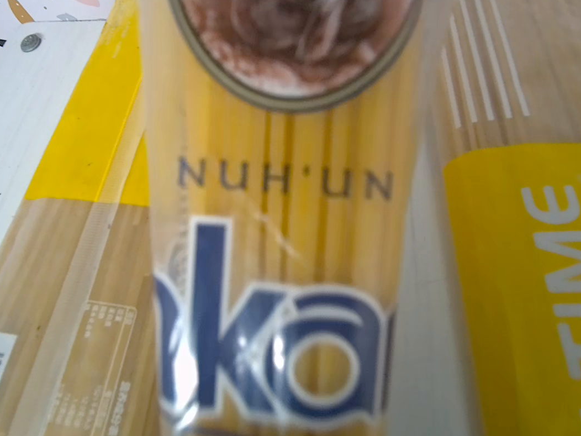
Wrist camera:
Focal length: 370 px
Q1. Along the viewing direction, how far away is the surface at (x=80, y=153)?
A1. 14.6cm

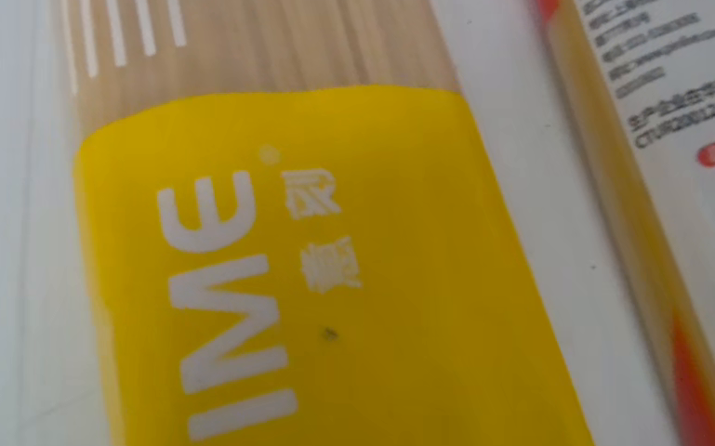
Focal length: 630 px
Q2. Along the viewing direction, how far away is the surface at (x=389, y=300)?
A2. 10.5cm

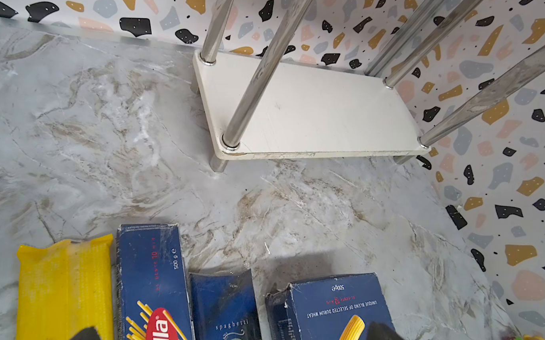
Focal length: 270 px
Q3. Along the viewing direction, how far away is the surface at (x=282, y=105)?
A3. 46.8cm

